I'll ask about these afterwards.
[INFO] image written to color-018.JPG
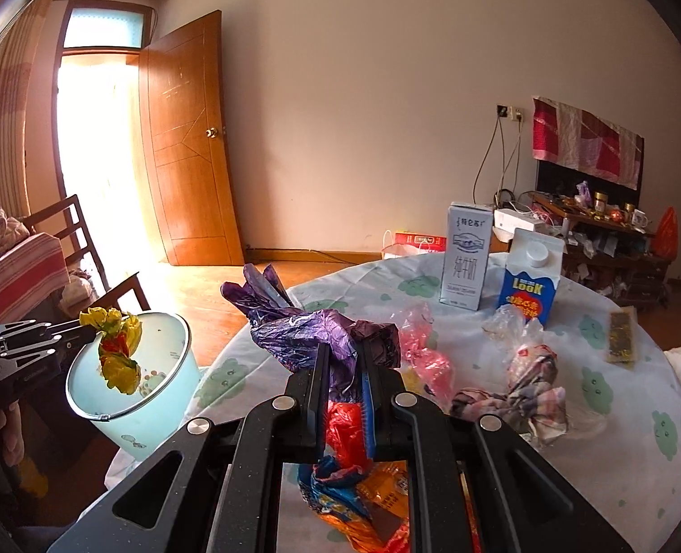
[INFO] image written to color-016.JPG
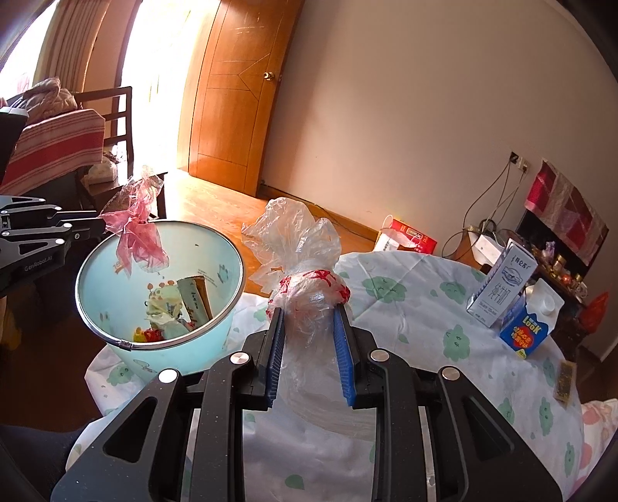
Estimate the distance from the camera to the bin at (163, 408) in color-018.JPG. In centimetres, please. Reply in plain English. I'd say 24.0 centimetres.
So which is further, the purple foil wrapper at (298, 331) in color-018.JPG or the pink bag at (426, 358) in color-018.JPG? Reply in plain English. The pink bag sits farther back.
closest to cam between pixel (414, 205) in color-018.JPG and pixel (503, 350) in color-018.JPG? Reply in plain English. Pixel (503, 350) in color-018.JPG, I think.
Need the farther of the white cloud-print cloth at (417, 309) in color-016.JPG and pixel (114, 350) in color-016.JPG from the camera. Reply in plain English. the white cloud-print cloth at (417, 309) in color-016.JPG
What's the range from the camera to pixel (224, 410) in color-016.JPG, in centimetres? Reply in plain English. The depth is 5.1 centimetres.
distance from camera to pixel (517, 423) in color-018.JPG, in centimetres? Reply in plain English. About 15.0 centimetres.
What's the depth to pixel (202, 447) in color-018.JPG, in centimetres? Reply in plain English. About 5.3 centimetres from the camera.
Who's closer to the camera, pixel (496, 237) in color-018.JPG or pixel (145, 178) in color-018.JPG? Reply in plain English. Pixel (496, 237) in color-018.JPG, it seems.
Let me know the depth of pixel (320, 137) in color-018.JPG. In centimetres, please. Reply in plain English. It's roughly 150.8 centimetres from the lens.
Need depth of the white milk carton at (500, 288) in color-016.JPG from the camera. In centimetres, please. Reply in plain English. Close to 25.8 centimetres.
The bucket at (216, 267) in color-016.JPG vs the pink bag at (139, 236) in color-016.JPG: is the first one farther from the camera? Yes.
